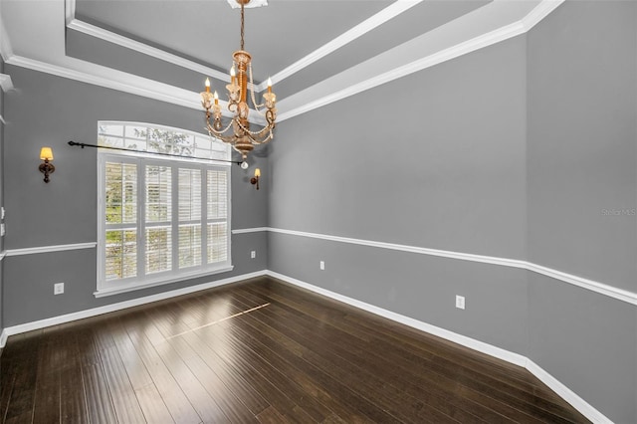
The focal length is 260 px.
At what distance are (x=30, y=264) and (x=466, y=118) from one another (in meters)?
5.01

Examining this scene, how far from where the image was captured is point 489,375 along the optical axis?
2.21 m

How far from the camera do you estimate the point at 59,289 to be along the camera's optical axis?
3119 mm

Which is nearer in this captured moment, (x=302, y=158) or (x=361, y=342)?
(x=361, y=342)

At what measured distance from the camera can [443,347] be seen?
2646mm

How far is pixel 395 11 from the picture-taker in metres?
2.44

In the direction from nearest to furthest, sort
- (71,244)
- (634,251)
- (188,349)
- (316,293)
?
(634,251)
(188,349)
(71,244)
(316,293)

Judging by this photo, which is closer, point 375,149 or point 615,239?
point 615,239

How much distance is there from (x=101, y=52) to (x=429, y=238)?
14.2ft

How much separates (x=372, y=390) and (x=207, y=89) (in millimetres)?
2759

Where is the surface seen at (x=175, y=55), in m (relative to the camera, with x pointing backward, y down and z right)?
(-3.48, -2.09, -1.90)

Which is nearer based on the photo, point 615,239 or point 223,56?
point 615,239

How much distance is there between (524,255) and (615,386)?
101 centimetres

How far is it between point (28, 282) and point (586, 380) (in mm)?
5260

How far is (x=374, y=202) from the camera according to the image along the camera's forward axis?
11.4ft

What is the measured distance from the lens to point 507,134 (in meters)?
2.44

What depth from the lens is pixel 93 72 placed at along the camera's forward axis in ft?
10.5

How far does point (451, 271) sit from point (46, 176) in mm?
4632

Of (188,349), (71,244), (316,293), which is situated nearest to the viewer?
(188,349)

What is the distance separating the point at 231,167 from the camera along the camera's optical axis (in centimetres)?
467

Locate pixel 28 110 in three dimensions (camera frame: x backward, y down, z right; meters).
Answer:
(-2.93, -1.13, -3.25)

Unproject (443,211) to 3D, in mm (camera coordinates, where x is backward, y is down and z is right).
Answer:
(-2854, -5, 1363)

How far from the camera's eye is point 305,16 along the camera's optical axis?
2.70 metres
